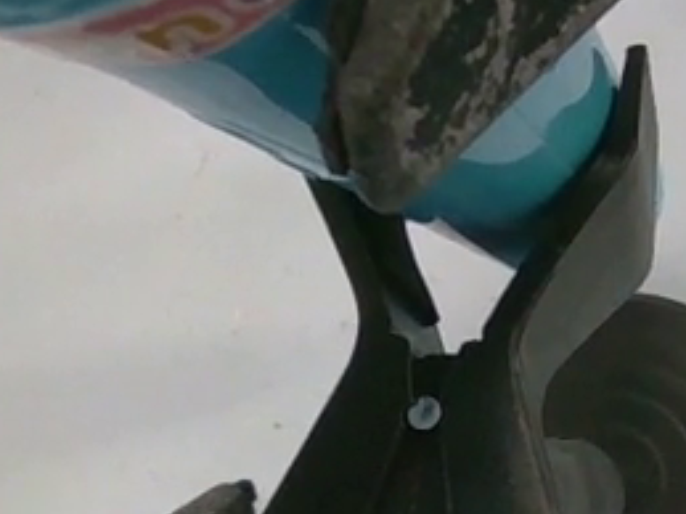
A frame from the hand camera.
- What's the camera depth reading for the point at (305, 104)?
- About 77 mm.
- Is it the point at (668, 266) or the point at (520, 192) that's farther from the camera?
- The point at (668, 266).
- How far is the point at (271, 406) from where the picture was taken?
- About 371 mm.
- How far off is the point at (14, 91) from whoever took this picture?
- About 416 mm.
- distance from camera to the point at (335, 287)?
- About 369 mm.
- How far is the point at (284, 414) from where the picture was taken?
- About 369 mm.
